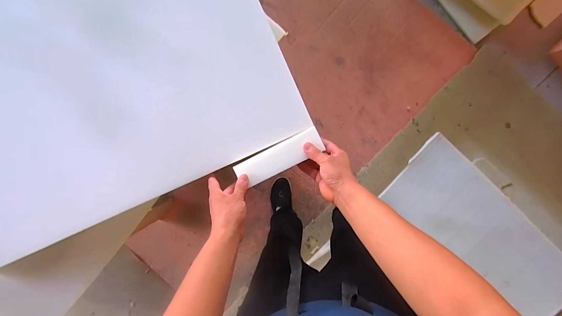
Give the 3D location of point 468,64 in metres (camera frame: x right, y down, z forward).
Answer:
(0.854, -0.427, 1.189)

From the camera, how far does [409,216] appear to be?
124.6cm

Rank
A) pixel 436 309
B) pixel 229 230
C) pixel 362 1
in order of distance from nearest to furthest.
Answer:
pixel 436 309 → pixel 229 230 → pixel 362 1

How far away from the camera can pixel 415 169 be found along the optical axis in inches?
49.06

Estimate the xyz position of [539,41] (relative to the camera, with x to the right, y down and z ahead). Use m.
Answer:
(1.218, -0.550, 1.231)

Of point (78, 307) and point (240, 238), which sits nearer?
point (240, 238)

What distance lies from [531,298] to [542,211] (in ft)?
1.395

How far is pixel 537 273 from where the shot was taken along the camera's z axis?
1271 millimetres

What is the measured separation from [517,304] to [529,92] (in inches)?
39.56

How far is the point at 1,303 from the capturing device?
1.975 feet

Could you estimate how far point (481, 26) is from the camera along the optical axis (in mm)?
1159

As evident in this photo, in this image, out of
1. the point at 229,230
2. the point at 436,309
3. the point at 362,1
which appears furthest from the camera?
the point at 362,1

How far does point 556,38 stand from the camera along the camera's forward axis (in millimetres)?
1226

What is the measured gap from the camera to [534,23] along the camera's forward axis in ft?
3.888

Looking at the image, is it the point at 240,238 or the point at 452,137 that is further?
the point at 452,137

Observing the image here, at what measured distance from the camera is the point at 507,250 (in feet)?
4.167

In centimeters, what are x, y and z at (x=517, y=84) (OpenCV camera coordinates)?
(104.0, -32.2, 115.1)

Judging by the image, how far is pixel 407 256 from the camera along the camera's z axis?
353 millimetres

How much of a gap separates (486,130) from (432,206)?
43.3 centimetres

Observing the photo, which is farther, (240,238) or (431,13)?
(431,13)

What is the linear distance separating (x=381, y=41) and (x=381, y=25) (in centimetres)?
7.1

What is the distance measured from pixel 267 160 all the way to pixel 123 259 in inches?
48.38

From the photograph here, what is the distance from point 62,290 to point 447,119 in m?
1.520
